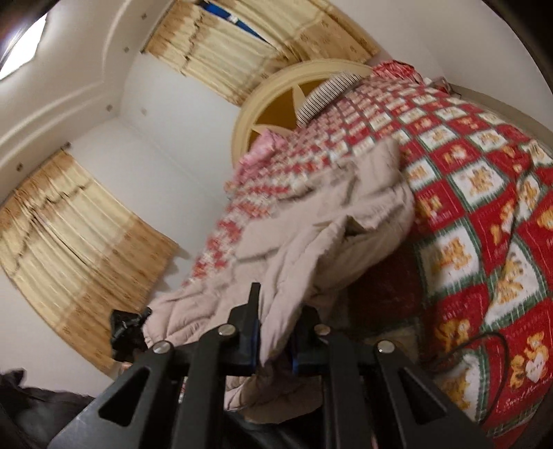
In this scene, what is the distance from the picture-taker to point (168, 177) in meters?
2.283

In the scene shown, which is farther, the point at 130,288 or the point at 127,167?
the point at 127,167

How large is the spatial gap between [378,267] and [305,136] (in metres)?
1.207

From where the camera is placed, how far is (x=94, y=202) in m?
1.541

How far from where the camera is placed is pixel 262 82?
61.51 inches

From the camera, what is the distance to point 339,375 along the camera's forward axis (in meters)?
0.050

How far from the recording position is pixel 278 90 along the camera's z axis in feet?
5.187

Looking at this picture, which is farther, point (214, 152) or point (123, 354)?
point (214, 152)

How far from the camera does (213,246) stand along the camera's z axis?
3.840 ft

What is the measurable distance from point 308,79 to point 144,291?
2.392m

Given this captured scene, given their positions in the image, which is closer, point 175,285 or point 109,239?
point 109,239

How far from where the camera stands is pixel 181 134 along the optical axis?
2.155 meters

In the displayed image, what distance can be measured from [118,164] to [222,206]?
1464 mm

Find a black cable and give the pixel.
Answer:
(507,356)

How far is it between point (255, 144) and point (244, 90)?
0.581 meters

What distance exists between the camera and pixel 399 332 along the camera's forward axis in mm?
167

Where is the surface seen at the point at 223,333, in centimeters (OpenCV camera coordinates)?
(-1.7, 3.7, 7.2)

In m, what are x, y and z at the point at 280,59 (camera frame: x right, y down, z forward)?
(0.086, -1.531, 1.379)
